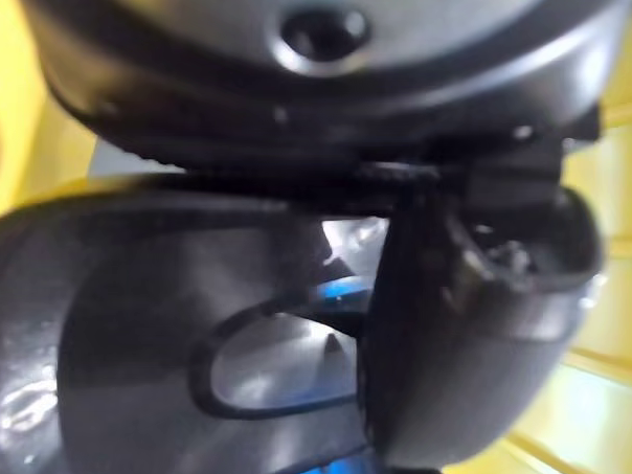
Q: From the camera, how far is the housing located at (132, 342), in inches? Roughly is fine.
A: 3 in from the camera.
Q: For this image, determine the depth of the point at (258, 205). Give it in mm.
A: I'd say 77 mm.
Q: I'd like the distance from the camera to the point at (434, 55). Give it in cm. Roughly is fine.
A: 4 cm, roughly.
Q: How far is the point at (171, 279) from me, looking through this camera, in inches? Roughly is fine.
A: The point at (171, 279) sits about 3 in away.
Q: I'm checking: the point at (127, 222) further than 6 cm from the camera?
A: Yes
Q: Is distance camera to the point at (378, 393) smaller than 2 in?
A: No
